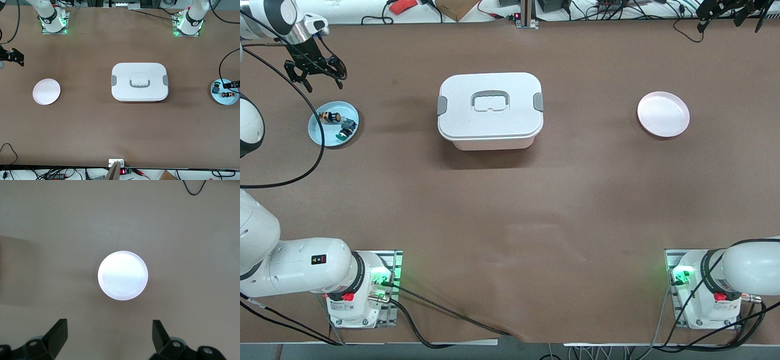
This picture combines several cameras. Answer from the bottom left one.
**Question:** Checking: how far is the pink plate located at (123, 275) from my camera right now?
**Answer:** 21.6 inches.

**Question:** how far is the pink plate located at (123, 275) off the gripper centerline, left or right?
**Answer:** Right by 0.9 inches.

